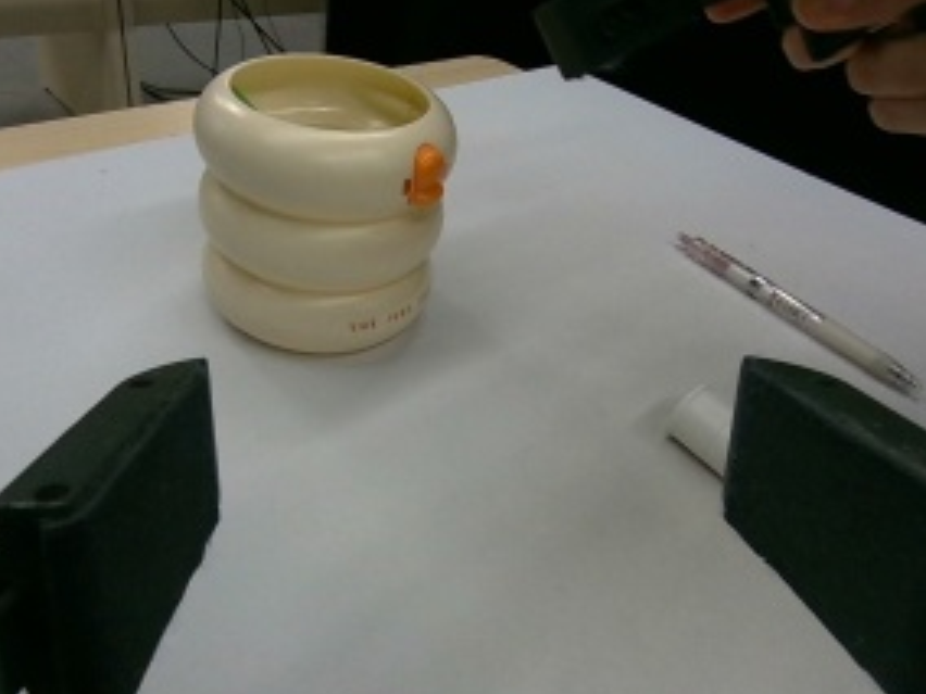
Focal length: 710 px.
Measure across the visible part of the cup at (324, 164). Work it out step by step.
True span: about 12.9 cm
Edges: (324, 57), (324, 353)
Span in pixels = 353 - 57 = 296 px
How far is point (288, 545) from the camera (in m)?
0.230
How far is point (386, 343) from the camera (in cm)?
31.8
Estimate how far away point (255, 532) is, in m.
0.233
